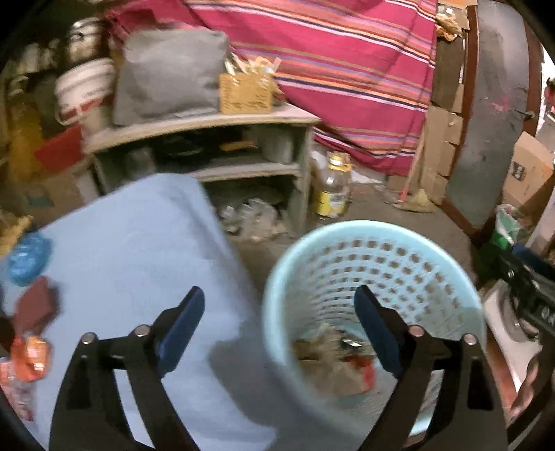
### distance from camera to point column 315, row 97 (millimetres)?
850 mm

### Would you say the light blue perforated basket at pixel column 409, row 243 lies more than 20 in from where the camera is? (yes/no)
no

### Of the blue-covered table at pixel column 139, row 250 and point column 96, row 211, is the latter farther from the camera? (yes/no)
yes

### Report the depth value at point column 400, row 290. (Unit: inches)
11 in

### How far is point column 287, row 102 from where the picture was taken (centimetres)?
87 cm

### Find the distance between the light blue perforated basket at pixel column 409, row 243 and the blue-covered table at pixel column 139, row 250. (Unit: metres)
0.35 m

